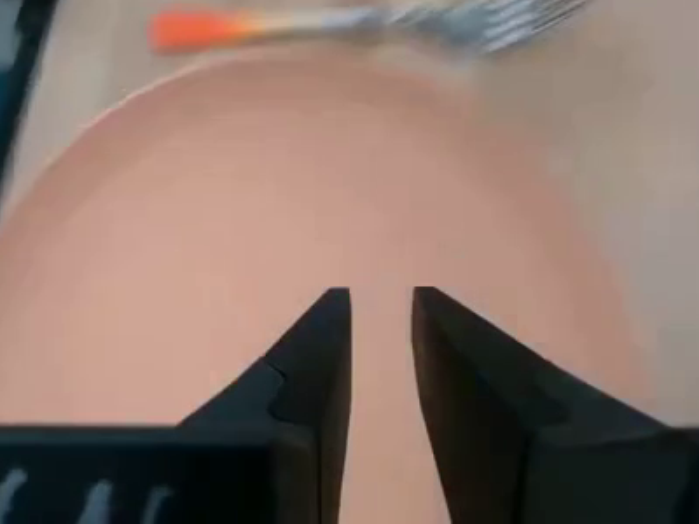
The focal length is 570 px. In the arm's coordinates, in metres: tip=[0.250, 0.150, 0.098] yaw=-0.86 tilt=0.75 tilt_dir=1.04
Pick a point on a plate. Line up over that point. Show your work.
Plate: pixel (287, 193)
Spot straight below the gripper: (439, 355)
Offset right in the image: about -0.060 m
Offset up in the image: about 0.070 m
Image right, in the arm's axes = (cos(yaw), sin(yaw)) = (cos(-0.86), sin(-0.86)) = (0.652, -0.758)
Image up, in the arm's axes = (-sin(yaw), cos(yaw)) = (0.758, 0.652)
Move = offset right * image right + offset up * image up = -0.060 * (0.652, -0.758) + 0.070 * (0.758, 0.652) = (0.014, 0.091) m
New position = tip + move = (0.250, 0.150) + (0.014, 0.091) = (0.264, 0.241) m
Length of the move = sqrt(0.014^2 + 0.091^2) = 0.092 m
Lined up before the move (within 0.02 m)? 0.092 >= 0.02, so no
